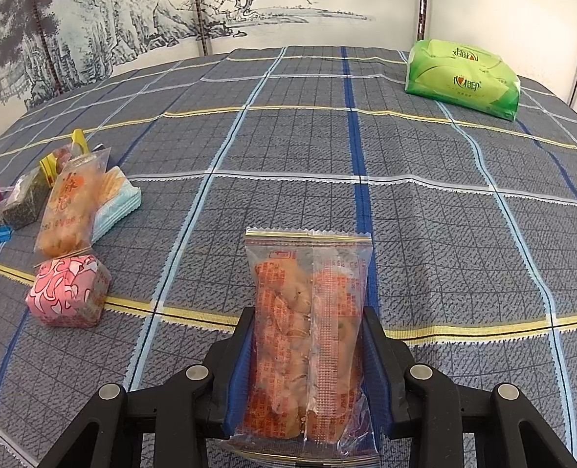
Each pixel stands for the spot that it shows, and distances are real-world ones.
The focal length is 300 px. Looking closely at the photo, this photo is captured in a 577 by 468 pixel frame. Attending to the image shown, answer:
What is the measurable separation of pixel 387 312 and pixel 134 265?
0.459 ft

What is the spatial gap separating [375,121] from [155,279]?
21.9 centimetres

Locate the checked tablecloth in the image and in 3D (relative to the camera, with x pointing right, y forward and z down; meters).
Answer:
[452, 223], at (0.098, 0.162, -0.006)

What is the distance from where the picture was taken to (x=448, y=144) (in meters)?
0.221

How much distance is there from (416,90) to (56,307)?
36.8 cm

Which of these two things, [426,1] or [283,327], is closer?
[283,327]

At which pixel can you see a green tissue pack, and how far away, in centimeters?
(464, 79), 25.0 centimeters

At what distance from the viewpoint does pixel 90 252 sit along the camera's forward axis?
147mm

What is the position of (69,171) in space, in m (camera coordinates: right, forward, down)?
(-0.163, 0.177, -0.046)

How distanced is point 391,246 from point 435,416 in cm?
10.7

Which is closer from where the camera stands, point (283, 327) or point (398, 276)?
point (283, 327)

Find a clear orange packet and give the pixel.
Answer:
(68,204)

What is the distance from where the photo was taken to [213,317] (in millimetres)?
134

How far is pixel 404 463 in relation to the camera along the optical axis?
83mm

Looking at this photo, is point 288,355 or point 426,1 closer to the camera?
point 288,355

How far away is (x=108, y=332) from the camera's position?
130 millimetres

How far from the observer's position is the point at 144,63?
61.8 centimetres

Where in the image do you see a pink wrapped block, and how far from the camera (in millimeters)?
(68,292), 119 millimeters

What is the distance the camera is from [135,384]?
11.2 cm

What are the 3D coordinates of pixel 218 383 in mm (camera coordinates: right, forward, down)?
(-20, 75, 42)

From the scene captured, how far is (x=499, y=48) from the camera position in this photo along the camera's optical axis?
0.461 meters

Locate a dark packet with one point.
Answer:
[24, 199]
